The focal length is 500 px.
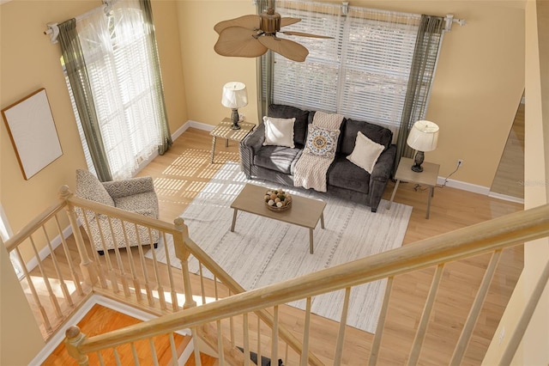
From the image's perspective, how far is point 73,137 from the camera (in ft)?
18.7

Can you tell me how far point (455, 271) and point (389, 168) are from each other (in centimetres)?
150

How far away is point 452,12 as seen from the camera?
591 cm

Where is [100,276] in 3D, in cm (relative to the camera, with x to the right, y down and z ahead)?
(-142, 76, 405)

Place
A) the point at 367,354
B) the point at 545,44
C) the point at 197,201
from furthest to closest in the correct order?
the point at 197,201 > the point at 367,354 > the point at 545,44

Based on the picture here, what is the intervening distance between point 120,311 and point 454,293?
11.4 feet

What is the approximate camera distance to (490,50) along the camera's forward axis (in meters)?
5.95

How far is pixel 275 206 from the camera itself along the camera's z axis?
19.0 feet

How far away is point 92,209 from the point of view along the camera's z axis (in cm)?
353

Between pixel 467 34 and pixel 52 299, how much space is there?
17.3 feet

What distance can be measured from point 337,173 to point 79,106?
323 cm

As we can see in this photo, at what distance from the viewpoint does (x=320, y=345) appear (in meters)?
4.83

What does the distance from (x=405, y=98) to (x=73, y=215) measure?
4.53m

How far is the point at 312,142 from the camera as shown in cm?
677

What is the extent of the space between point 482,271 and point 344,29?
11.2 ft

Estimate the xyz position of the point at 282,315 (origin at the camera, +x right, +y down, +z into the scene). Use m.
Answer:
(0.08, 1.37, 5.12)

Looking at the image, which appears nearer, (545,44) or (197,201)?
(545,44)

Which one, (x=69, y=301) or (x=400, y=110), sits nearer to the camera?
(x=69, y=301)

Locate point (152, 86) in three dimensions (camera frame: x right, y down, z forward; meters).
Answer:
(-1.72, -1.36, 6.99)

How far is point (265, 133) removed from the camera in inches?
276

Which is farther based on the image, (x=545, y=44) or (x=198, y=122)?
(x=198, y=122)

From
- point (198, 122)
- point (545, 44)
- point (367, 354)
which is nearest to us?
point (545, 44)

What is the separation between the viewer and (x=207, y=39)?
7375 millimetres
